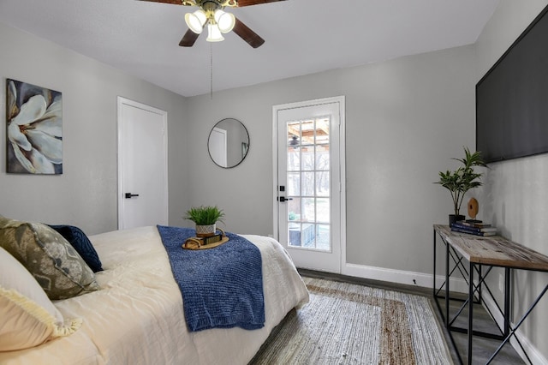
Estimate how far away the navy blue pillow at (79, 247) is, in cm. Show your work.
Opposite edges: (58, 225), (102, 270)
Physical size ≈ 33.9 cm
Size in pixels = √((102 − 58)² + (270 − 225)²) = 63 px
Focal length ≈ 260 px
Depth = focal length × physical size ÷ size in pixels = 260 × 33.9 ÷ 63 = 139.9 cm
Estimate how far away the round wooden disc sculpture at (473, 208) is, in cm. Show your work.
Opposite edges: (473, 197), (473, 219)
Physical size ≈ 18.0 cm
Size in pixels = 219 − 197 = 22 px
Depth = focal length × physical size ÷ size in pixels = 260 × 18.0 ÷ 22 = 212.7 cm
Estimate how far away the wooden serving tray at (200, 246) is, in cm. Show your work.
Opposite edges: (182, 244), (225, 242)
Physical size ≈ 29.6 cm
Size in pixels = √((225 − 182)² + (244 − 242)²) = 43 px
Depth = focal length × physical size ÷ size in pixels = 260 × 29.6 ÷ 43 = 179.0 cm
